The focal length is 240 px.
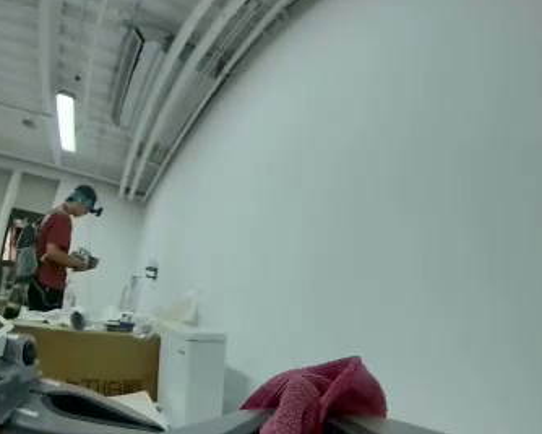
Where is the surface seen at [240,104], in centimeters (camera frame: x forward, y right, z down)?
(156.8, -19.5, -71.3)

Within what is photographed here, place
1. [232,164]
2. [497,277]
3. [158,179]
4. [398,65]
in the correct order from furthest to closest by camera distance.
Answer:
[158,179] > [232,164] > [398,65] > [497,277]

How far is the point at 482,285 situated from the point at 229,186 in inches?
45.46

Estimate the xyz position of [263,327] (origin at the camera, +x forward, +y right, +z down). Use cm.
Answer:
(71.7, -2.9, 34.5)

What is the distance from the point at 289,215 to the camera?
2.620 ft

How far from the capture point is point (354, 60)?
0.812 meters

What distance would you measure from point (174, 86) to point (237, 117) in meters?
1.053

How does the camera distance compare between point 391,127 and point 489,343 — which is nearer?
point 489,343

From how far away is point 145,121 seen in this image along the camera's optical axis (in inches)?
101.19

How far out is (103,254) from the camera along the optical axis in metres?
3.751

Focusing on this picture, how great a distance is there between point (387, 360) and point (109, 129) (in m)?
3.836

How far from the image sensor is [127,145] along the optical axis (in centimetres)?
341.2

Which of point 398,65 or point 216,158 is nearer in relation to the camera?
point 398,65

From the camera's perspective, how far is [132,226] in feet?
13.586

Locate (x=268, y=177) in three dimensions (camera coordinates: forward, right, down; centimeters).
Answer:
(98.9, -1.1, -15.4)

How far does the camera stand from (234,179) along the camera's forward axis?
1.256m

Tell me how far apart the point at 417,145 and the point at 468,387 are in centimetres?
50.5

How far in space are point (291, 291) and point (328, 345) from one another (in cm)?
20.3

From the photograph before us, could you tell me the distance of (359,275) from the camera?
0.514m

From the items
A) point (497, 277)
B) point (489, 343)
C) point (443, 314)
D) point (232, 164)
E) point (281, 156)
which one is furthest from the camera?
point (232, 164)

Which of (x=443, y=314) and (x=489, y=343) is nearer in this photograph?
(x=489, y=343)

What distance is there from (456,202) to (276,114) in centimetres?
90.0

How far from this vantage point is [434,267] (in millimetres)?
387
